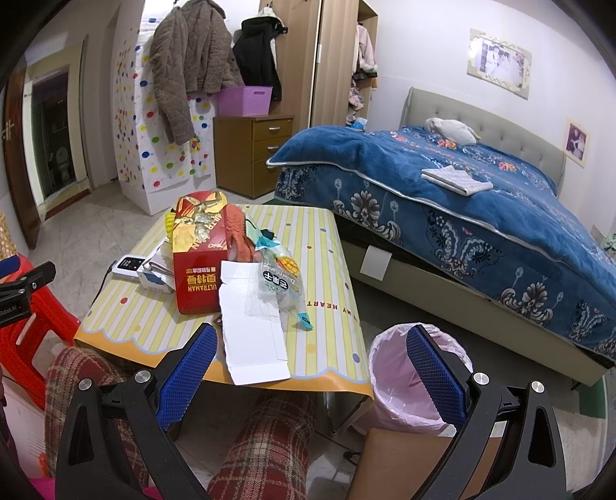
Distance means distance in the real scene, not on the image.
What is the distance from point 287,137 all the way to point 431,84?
5.634ft

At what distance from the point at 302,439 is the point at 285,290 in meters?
0.288

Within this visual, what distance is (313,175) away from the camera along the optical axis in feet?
2.337

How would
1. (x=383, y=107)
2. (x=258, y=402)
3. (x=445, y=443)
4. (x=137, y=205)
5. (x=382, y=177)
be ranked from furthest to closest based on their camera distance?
(x=383, y=107), (x=137, y=205), (x=382, y=177), (x=258, y=402), (x=445, y=443)

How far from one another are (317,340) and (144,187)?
1606 millimetres

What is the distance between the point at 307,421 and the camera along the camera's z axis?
382 millimetres

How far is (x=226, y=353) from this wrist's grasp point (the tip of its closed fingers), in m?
0.177

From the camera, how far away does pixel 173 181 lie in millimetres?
1413

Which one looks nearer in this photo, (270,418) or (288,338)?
(288,338)

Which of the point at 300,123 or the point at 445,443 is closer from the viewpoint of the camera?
the point at 445,443

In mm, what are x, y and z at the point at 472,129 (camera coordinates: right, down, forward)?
(1560, -1284, 1638)

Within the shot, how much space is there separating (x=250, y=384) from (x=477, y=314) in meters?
0.738

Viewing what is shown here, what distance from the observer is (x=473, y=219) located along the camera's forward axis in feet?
1.612

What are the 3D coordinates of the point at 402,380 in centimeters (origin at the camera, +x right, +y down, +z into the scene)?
(26.9, 35.1, 59.8)

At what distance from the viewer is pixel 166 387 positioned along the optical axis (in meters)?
0.063

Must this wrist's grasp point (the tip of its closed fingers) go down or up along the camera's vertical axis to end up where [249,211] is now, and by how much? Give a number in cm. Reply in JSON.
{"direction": "up", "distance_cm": 16.5}

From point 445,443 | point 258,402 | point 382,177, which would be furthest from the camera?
point 382,177

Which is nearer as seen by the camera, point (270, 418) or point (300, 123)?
point (270, 418)

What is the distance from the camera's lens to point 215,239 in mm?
322

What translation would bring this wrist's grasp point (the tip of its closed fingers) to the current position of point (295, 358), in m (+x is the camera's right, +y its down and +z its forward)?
(-0.021, 0.087, 0.154)

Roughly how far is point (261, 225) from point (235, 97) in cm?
132.3

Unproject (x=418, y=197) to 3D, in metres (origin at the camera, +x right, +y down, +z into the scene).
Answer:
(0.274, -0.163, 0.548)

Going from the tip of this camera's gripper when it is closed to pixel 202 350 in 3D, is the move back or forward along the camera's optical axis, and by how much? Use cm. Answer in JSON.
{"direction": "back", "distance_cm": 3.5}

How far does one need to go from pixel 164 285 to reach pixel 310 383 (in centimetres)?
26.8

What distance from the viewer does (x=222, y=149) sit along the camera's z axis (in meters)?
1.545

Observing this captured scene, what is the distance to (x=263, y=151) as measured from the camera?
58.60 inches

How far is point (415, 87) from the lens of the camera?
6.030 feet
